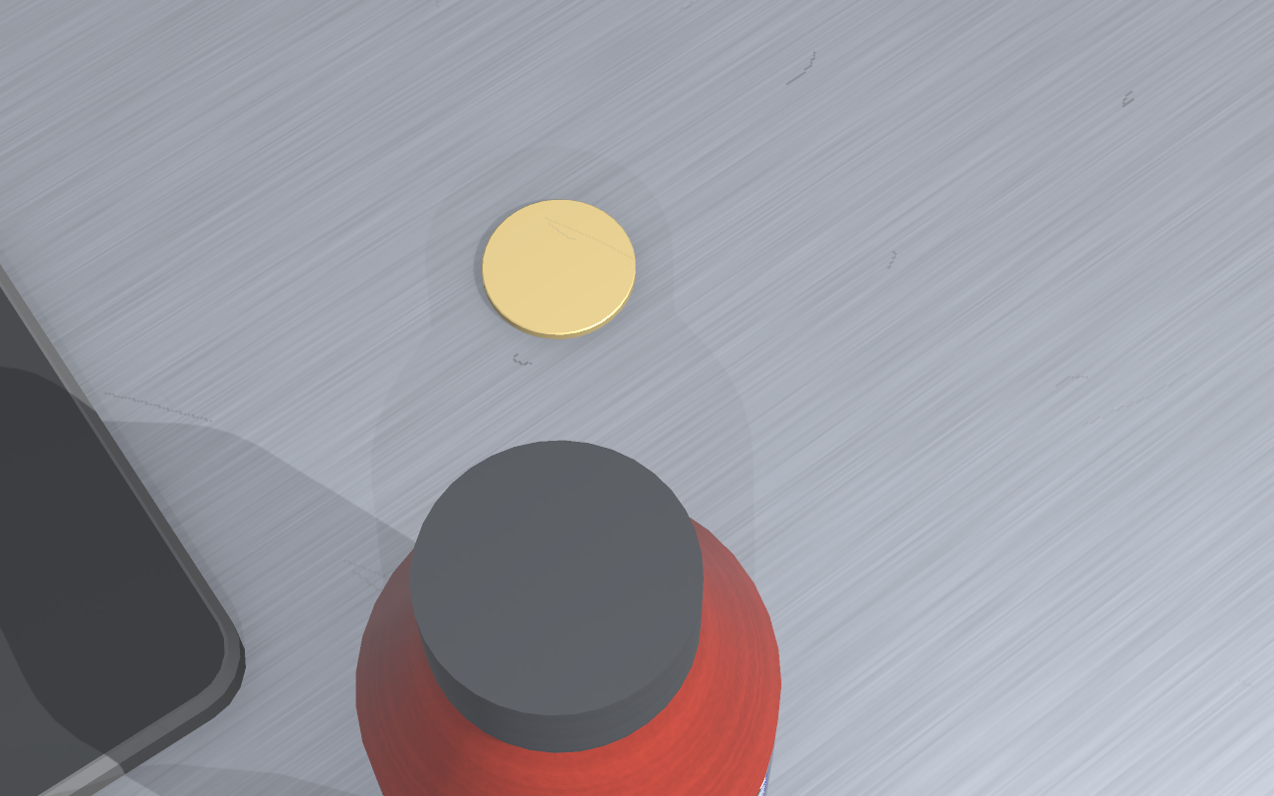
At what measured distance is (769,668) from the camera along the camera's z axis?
25.7 cm

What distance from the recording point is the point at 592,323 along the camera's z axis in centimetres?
36.2

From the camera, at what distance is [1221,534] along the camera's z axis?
0.347m

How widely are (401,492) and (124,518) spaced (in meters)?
0.043

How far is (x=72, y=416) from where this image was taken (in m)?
0.349

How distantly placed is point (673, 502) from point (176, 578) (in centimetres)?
12.9

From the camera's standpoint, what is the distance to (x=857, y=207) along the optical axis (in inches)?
14.69

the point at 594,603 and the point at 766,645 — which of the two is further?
the point at 766,645

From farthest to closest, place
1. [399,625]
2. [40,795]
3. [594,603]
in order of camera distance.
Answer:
[40,795], [399,625], [594,603]

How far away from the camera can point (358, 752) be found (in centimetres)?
33.4

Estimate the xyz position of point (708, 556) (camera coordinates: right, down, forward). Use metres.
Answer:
(0.008, 0.018, 0.256)

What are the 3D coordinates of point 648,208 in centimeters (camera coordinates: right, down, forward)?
(0.2, -3.2, 37.3)

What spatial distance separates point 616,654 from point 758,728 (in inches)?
1.35

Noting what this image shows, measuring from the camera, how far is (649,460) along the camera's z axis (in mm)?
354

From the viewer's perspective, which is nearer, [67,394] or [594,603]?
[594,603]

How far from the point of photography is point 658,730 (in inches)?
9.40

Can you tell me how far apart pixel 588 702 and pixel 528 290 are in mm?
150
